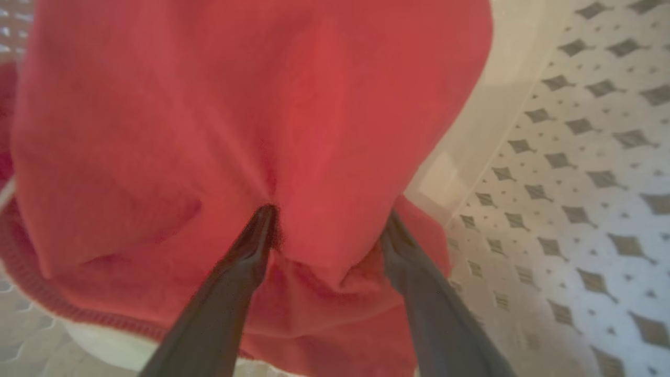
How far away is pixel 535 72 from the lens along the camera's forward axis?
96 mm

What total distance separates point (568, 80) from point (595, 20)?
0.063 feet

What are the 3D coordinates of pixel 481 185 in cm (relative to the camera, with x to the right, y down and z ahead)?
(6.8, 0.2, 11.5)

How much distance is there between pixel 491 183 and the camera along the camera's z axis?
111 mm

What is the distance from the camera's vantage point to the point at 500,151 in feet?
0.357

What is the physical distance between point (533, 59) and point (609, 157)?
0.148ft

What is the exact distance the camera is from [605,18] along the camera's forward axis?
73 mm

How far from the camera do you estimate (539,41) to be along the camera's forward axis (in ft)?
0.300

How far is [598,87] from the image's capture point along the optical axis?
0.255ft

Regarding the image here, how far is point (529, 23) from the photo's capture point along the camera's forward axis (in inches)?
3.58

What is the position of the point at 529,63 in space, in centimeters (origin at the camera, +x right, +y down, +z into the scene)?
(7.6, -4.5, 9.6)

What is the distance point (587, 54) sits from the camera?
80 mm

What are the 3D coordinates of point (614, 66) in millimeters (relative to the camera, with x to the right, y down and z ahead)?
(86, -35, 73)

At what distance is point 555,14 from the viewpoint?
0.280ft
